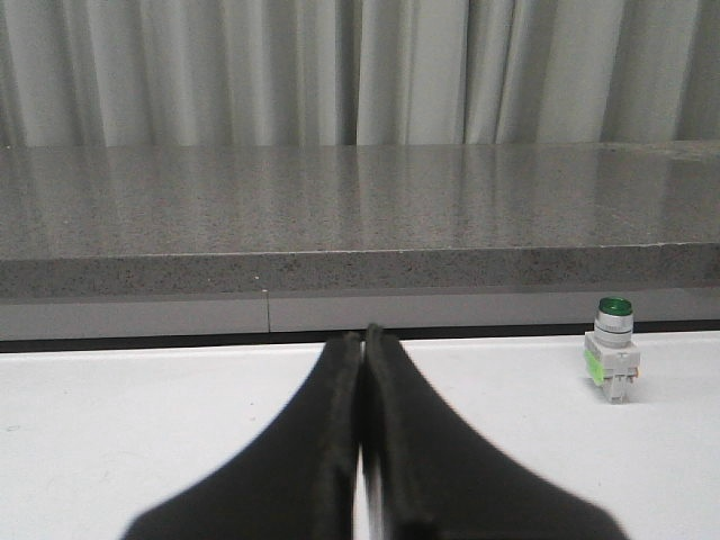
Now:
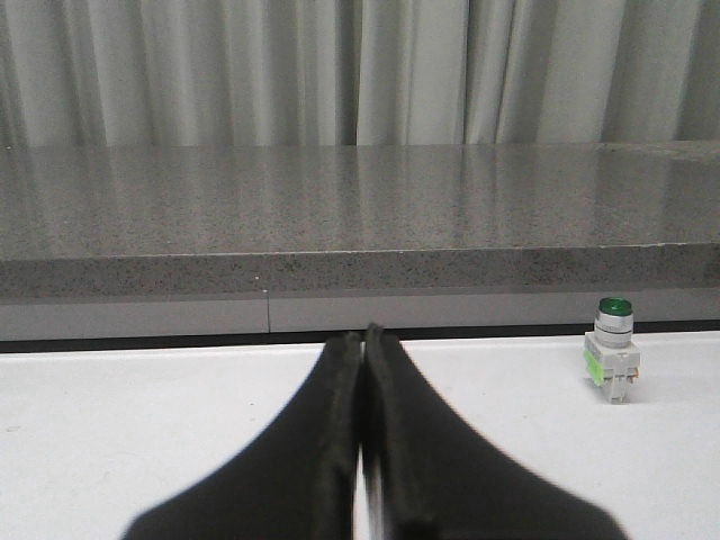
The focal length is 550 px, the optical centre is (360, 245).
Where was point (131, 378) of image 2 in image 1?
[130, 378]
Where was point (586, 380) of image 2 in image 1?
[586, 380]
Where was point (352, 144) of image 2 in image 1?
[352, 144]
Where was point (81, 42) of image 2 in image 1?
[80, 41]
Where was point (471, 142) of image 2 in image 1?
[471, 142]
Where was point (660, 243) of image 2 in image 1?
[660, 243]
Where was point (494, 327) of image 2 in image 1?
[494, 327]
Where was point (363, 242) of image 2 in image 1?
[363, 242]
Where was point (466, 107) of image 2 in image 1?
[465, 107]
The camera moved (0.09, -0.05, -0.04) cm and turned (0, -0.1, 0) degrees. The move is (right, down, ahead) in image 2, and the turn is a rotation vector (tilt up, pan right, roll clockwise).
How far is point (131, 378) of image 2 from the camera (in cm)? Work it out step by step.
Match in image 1: (130, 378)
Lens distortion: small
With the camera's turn undone = (130, 378) rotated by (0, 0.1, 0) degrees = (131, 378)
Disparity in x = 131 − 131 = 0 px, too small to triangulate
Depth by eye ≈ 49.2 cm
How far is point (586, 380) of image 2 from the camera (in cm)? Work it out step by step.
Match in image 1: (586, 380)
Lens distortion: small
With the camera's turn undone = (586, 380) rotated by (0, 0.1, 0) degrees = (587, 380)
Disparity in x = 587 − 586 = 1 px, too small to triangulate
Depth by eye ≈ 47.8 cm
